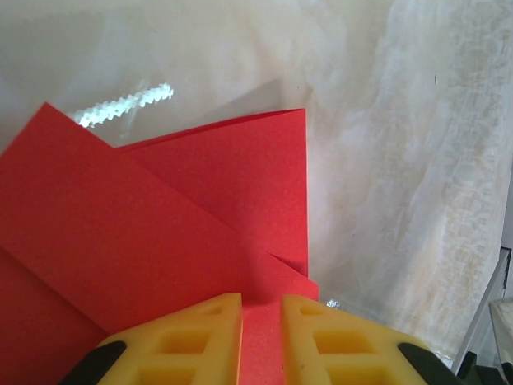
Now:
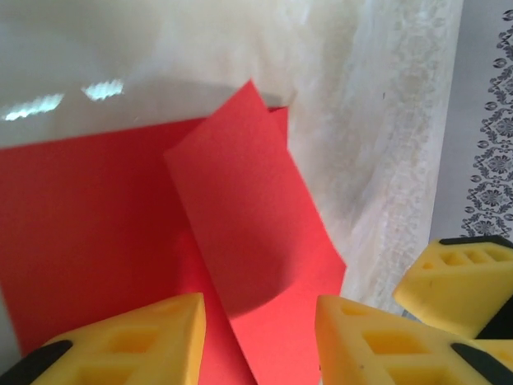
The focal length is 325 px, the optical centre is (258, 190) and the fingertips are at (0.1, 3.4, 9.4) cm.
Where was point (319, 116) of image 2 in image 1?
[347, 114]
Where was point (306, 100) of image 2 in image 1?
[327, 97]
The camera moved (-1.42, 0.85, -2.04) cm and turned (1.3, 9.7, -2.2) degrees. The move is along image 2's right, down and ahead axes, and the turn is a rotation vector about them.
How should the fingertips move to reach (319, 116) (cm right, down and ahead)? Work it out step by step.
Same point in image 1: (347, 114)
Lens distortion: small
Corrected for the turn = (347, 114) rotated by (-1.3, -9.7, 2.2) degrees = (292, 126)
Disparity in x = 292 - 319 = -27 px
Pixels from centre = 292 - 258 = 34 px
Depth = (focal length * move right - pixels from centre * move ahead) / disparity = (325 * (-1.42) - 34 * (-2.04)) / (-27) = (-461.5 - (-69.36)) / (-27) = -392.14 / (-27) = 14.5 cm
Right of the camera = (x - centre x) * depth / focal length = (319 - 258) * 14.5 / 325 = 2.7 cm
Down from the camera = (y - centre y) * depth / focal length = (116 - 190) * 14.5 / 325 = -3.3 cm
From the fingertips = (right, down, depth) - fingertips = (2.7, -3.3, 14.5) - (0.1, 3.4, 9.4) = (2.6, -6.7, 5.1) cm
Between the fingers? no
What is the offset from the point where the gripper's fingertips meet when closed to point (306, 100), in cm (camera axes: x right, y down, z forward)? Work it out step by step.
Same point in image 1: (327, 97)
Lens distortion: small
Corrected for the turn = (327, 97) rotated by (-1.3, -9.7, 2.2) degrees = (274, 108)
Disparity in x = 274 - 306 = -32 px
Pixels from centre = 274 - 258 = 16 px
Depth = (focal length * move right - pixels from centre * move ahead) / disparity = (325 * (-1.42) - 16 * (-2.04)) / (-32) = (-461.5 - (-32.64)) / (-32) = -428.86 / (-32) = 13.4 cm
Right of the camera = (x - centre x) * depth / focal length = (306 - 258) * 13.4 / 325 = 2.0 cm
Down from the camera = (y - centre y) * depth / focal length = (100 - 190) * 13.4 / 325 = -3.7 cm
From the fingertips = (right, down, depth) - fingertips = (2.0, -3.7, 13.4) - (0.1, 3.4, 9.4) = (1.9, -7.1, 4.0) cm
Between the fingers? no
